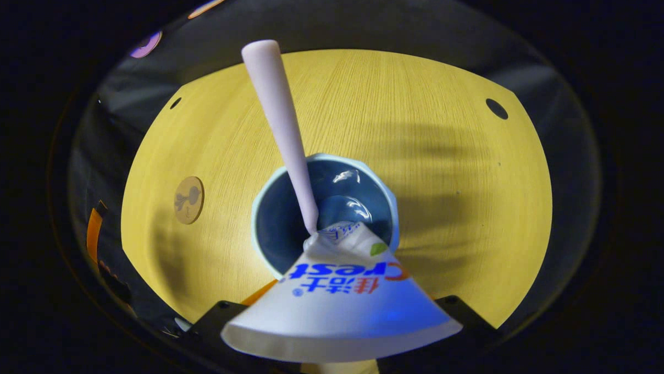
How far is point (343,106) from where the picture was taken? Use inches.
Close to 8.6 in.
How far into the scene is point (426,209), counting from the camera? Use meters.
Looks like 0.172 m.
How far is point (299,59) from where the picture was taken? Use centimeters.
26.6 cm.
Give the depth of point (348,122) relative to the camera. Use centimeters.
It's 21.1 cm away.
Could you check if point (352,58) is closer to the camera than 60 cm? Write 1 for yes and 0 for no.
1
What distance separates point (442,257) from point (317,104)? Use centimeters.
approx 27.1 cm
